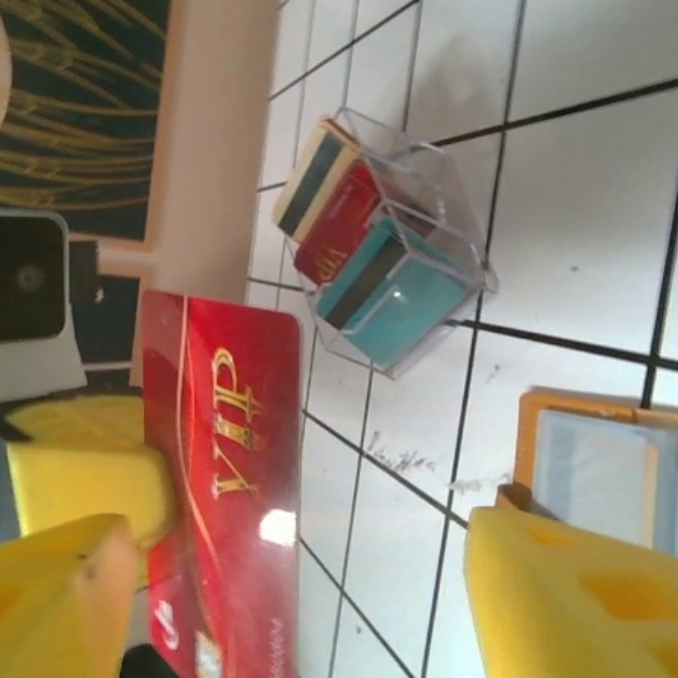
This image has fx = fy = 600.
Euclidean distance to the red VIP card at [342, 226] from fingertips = 0.27 meters
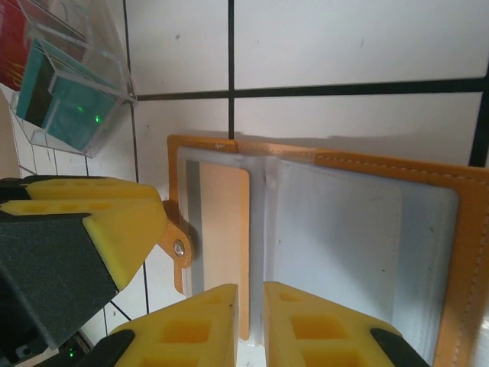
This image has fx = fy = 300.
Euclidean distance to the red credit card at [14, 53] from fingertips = 0.23 meters
